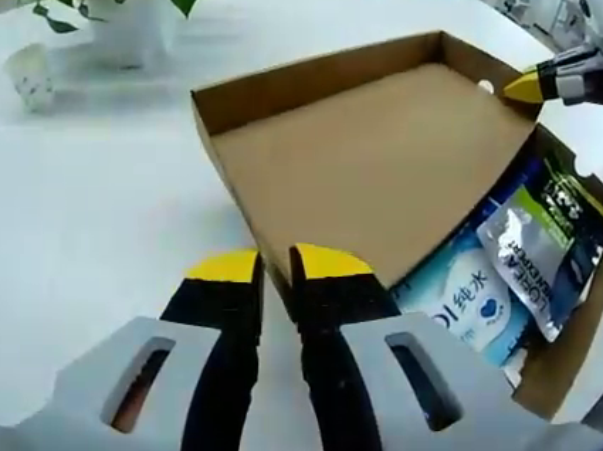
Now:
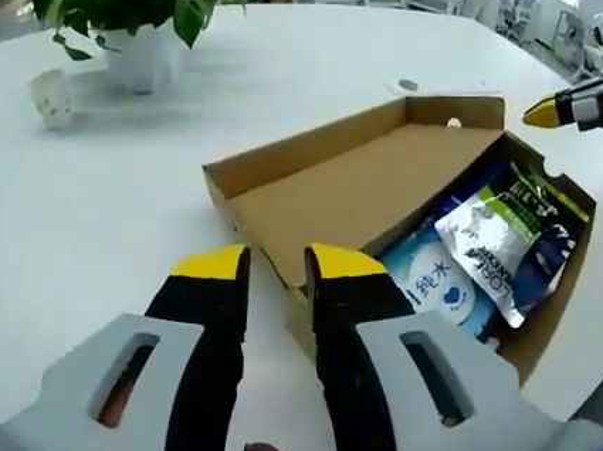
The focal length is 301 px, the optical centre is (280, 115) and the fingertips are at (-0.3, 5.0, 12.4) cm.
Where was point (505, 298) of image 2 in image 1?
[542, 311]
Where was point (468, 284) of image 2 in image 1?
[505, 295]
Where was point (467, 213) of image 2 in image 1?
[505, 216]
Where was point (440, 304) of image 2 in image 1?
[477, 318]
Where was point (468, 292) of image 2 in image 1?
[505, 305]
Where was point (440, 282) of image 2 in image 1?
[477, 295]
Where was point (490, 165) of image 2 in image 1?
[526, 162]
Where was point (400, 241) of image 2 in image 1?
[439, 250]
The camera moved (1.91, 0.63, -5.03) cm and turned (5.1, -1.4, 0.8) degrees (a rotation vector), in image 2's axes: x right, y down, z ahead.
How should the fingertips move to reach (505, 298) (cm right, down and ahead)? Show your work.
In image 1: (542, 311)
Lens distortion: too large to triangulate
Depth ≈ 14.5 cm
Right of the camera ≈ 16.9 cm
Down from the camera ≈ 13.7 cm
From the fingertips = (right, down, depth) - fingertips = (16.9, 13.7, 14.5) - (-0.3, 5.0, 12.4) = (17.2, 8.7, 2.1) cm
Is that point where the fingertips would close? no
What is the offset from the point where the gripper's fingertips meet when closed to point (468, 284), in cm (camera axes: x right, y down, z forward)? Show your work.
In image 1: (505, 295)
Lens distortion: too large to triangulate
Depth ≈ 17.6 cm
Right of the camera ≈ 15.0 cm
Down from the camera ≈ 13.5 cm
From the fingertips = (right, down, depth) - fingertips = (15.0, 13.5, 17.6) - (-0.3, 5.0, 12.4) = (15.3, 8.5, 5.2) cm
Is that point where the fingertips would close? no
